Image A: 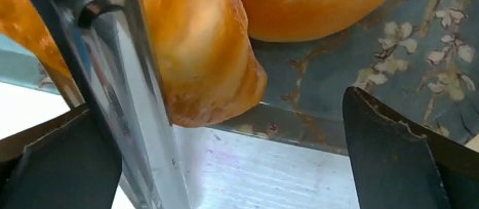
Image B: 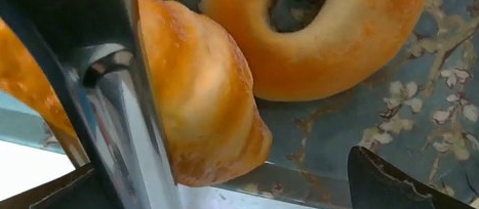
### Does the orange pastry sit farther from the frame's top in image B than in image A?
yes

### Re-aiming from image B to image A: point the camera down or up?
down

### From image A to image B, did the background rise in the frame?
no

